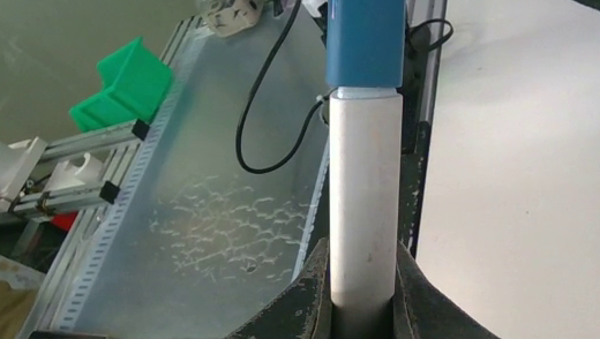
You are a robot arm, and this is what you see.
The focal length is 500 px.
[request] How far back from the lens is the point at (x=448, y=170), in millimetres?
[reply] 487mm
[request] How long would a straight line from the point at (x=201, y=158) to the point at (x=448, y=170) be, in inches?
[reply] 14.9in
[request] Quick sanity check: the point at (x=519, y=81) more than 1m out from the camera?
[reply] no
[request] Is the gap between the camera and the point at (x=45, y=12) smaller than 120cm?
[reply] no
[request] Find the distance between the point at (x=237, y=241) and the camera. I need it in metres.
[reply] 0.594m
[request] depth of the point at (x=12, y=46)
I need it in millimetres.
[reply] 1898mm
